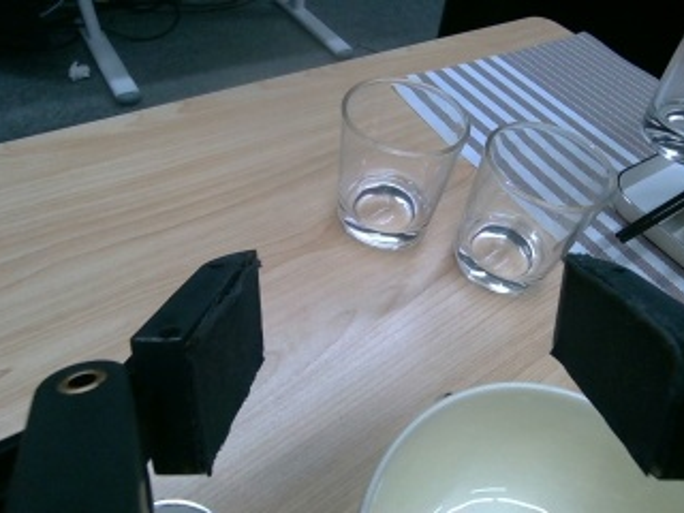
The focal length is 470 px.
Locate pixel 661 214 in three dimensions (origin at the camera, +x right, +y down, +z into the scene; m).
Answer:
(0.229, -0.030, 0.320)

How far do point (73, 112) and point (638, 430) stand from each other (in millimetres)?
1545

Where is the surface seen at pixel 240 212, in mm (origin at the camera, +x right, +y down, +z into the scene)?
(-67, -29, 314)

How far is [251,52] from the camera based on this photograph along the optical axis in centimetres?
161.9

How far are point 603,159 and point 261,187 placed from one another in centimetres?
21.8

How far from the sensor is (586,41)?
0.537 meters

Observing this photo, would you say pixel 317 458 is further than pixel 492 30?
No

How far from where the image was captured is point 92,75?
143.9 cm

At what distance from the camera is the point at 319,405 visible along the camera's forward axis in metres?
0.238

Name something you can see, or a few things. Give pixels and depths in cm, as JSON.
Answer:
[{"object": "white tray", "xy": [680, 242], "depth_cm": 31.6}]

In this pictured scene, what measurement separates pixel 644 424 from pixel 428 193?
206 millimetres

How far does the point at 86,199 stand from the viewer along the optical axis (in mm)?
308

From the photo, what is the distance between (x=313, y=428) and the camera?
230 millimetres

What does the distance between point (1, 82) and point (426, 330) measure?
1602 millimetres

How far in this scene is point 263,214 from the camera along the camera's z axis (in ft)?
1.035

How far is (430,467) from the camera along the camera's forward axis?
0.531ft

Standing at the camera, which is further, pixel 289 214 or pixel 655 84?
pixel 655 84

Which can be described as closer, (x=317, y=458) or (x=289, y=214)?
(x=317, y=458)
